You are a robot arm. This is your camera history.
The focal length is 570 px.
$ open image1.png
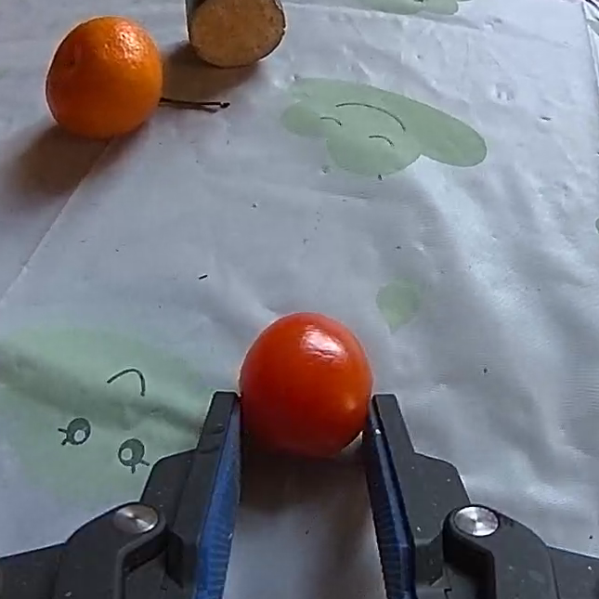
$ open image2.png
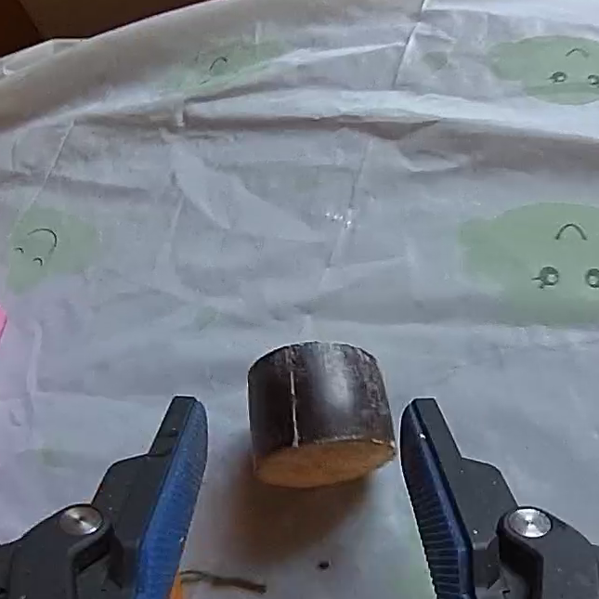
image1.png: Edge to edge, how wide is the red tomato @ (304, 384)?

About 28mm

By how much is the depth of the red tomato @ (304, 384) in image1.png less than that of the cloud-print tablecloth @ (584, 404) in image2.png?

23mm

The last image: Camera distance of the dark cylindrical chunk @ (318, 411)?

About 125mm

